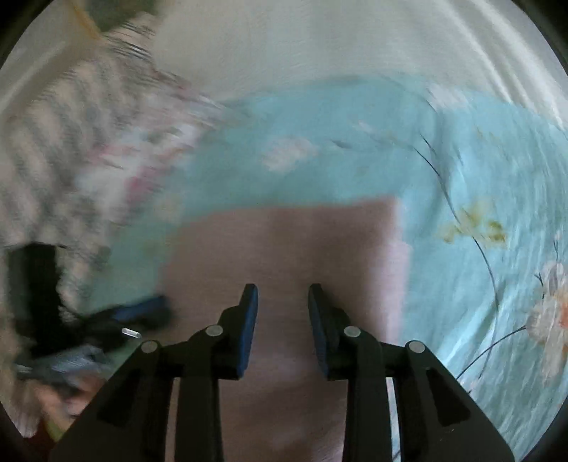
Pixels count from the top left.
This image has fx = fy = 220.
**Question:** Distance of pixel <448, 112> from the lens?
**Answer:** 185 mm

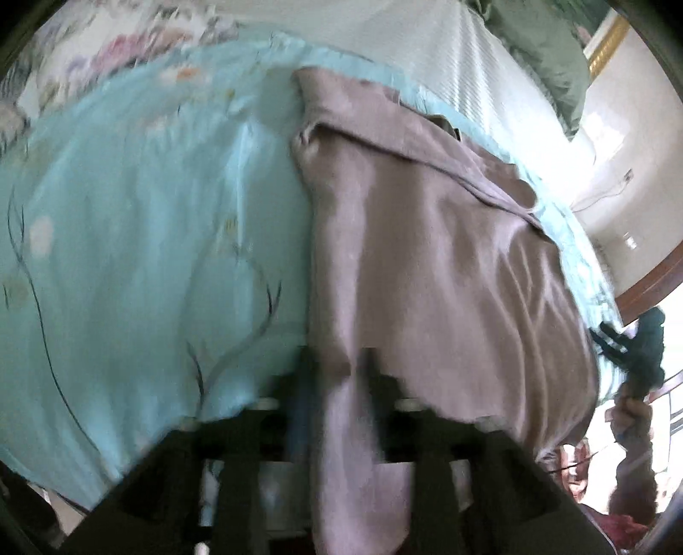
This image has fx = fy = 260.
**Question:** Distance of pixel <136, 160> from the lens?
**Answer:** 162 mm

